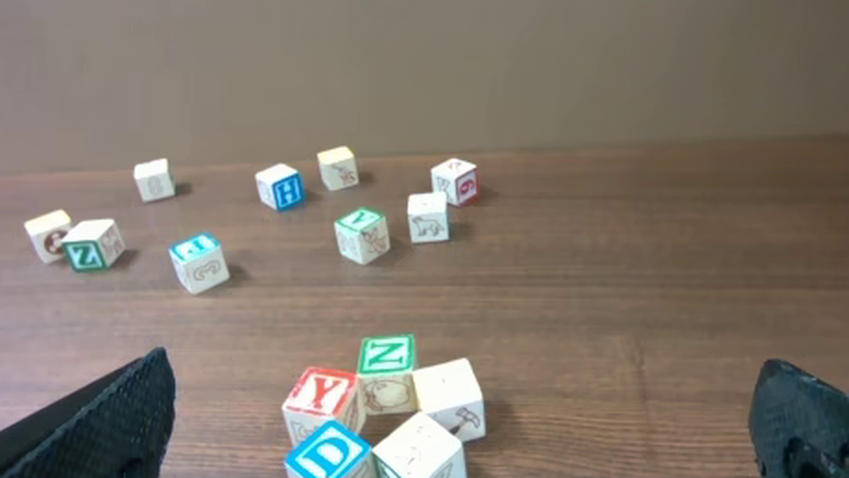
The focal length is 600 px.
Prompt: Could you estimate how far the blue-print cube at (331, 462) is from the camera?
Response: The distance from the camera to the blue-print cube at (331, 462) comes out to 270 mm.

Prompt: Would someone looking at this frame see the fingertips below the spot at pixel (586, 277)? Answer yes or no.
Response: Yes.

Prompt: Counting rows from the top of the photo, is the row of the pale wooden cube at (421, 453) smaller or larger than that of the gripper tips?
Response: The row number is larger for the pale wooden cube at (421, 453).

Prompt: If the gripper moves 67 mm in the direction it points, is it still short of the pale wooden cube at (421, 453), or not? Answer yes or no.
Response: yes

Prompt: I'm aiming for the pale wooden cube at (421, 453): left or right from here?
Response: For alignment with the pale wooden cube at (421, 453), the direction of travel is left.

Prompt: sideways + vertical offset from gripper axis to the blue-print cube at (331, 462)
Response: The alignment correction needed for the blue-print cube at (331, 462) in the end effector's frame is 60 mm left and 162 mm down.

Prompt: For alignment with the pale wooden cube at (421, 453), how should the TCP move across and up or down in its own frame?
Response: To line the gripper up with the pale wooden cube at (421, 453) in its own frame, it should move 19 mm left and 158 mm down.

